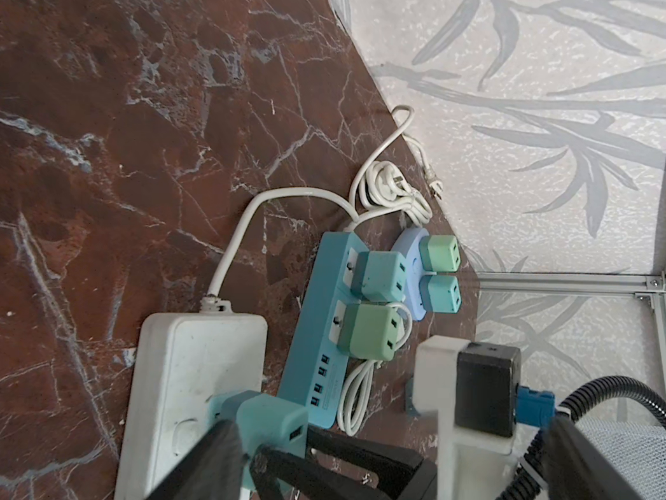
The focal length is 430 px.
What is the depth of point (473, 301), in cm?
91.4
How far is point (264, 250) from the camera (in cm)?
34.8
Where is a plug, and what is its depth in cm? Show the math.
Location: (372, 322)
Edges: (342, 328), (399, 335)
Size in pixels = √((399 - 342)² + (335 - 328)²) = 57 px
True size ≈ 5.2 cm
Distance = focal length × true size / size in pixels = 430 × 5.2 / 57 = 39.2 cm
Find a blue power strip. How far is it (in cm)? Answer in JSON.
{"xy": [313, 378], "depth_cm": 34.9}
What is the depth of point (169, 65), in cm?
27.8
